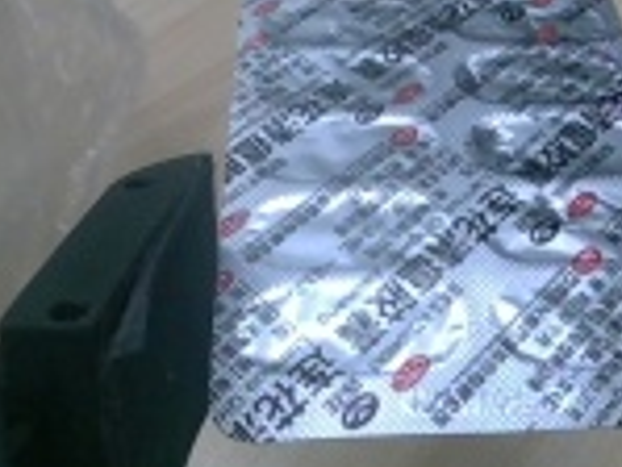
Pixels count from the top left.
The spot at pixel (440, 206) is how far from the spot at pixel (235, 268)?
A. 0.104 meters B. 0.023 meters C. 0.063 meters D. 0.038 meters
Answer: B
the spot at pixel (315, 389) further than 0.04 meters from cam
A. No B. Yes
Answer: B
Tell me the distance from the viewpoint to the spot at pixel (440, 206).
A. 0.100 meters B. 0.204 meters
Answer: A
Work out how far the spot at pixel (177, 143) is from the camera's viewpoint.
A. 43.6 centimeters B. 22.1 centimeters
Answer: B
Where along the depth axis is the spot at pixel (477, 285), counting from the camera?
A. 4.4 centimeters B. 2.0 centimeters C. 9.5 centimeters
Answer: C
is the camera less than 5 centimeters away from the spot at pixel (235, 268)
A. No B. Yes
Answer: A
